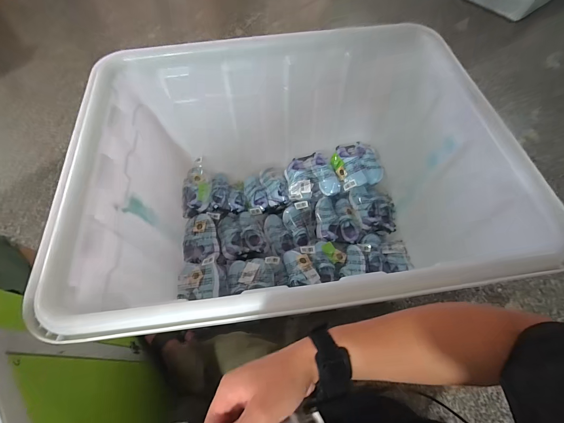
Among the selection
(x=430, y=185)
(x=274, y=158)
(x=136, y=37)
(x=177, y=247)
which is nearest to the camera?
(x=430, y=185)

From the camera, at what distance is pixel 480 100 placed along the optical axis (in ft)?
2.087

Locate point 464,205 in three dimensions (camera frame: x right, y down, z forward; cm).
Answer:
(45.0, -1.4, 70.0)

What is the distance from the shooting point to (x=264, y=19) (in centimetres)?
199.8

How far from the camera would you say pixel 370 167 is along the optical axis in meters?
1.089

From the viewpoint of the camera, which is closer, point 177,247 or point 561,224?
point 561,224

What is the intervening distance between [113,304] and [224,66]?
2.272 feet

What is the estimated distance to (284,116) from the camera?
990 millimetres

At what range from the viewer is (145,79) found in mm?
828

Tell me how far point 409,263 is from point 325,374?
0.808 m

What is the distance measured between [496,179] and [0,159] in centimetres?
214.5

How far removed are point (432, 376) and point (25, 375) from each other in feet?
1.954

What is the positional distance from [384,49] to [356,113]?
0.221 metres

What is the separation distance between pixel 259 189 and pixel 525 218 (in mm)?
805

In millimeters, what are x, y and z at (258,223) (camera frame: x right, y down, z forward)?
(-90, 46, 1065)

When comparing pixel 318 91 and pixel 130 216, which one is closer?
pixel 130 216

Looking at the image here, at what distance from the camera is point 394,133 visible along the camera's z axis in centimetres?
94.2

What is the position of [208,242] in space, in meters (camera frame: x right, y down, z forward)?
(-0.260, 0.110, 1.001)

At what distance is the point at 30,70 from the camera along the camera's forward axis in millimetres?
1779

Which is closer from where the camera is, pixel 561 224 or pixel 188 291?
pixel 561 224

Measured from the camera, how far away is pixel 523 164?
0.560 meters

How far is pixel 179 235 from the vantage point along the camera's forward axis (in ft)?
3.448

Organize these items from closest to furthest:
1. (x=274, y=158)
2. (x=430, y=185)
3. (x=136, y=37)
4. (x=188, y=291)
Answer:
(x=430, y=185) < (x=188, y=291) < (x=274, y=158) < (x=136, y=37)
